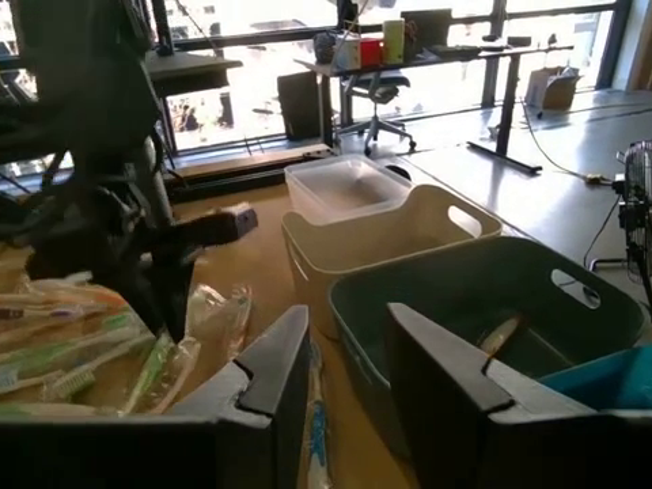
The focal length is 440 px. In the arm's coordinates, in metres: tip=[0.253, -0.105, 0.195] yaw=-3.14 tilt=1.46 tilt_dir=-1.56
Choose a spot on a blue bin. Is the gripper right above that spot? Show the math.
Blue bin: at (648, 378)
Spot straight below the gripper: below the image
Error right in the image ≈ 0.204 m
Error up in the image ≈ 0.134 m
Image right, in the arm's axes = (cos(yaw), sin(yaw)) = (cos(-3.14), sin(-3.14)) = (-1.000, -0.002)
Image up, in the arm's axes = (-sin(yaw), cos(yaw)) = (0.002, -1.000)
Move = error right * image right + error up * image up = 0.204 * (-1.000, -0.002) + 0.134 * (0.002, -1.000) = (-0.204, -0.134) m
New position = tip + move = (0.253, -0.105) + (-0.204, -0.134) = (0.049, -0.239) m
Distance to move = sqrt((-0.204)^2 + (-0.134)^2) = 0.244 m
Lined up (within 0.02 m)? 0.244 >= 0.02, so no
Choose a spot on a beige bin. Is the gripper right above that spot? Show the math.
Beige bin: at (436, 222)
Spot straight below the gripper: below the image
Error right in the image ≈ 0.124 m
Error up in the image ≈ 0.387 m
Image right, in the arm's axes = (cos(yaw), sin(yaw)) = (cos(-3.14), sin(-3.14)) = (-1.000, -0.002)
Image up, in the arm's axes = (-sin(yaw), cos(yaw)) = (0.002, -1.000)
Move = error right * image right + error up * image up = 0.124 * (-1.000, -0.002) + 0.387 * (0.002, -1.000) = (-0.123, -0.387) m
New position = tip + move = (0.253, -0.105) + (-0.123, -0.387) = (0.130, -0.492) m
Distance to move = sqrt((-0.123)^2 + (-0.387)^2) = 0.406 m
Lined up (within 0.02 m)? 0.406 >= 0.02, so no
